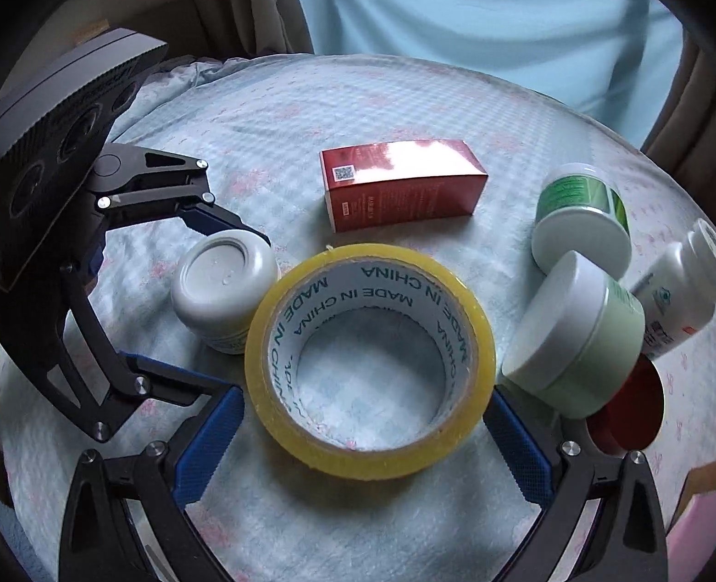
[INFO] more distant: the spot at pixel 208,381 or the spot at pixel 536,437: spot at pixel 208,381
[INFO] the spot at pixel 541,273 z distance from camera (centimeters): 15.5
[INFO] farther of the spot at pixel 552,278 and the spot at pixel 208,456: spot at pixel 552,278
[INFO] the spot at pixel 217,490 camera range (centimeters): 9.9
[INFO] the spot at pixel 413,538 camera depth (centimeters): 8.5
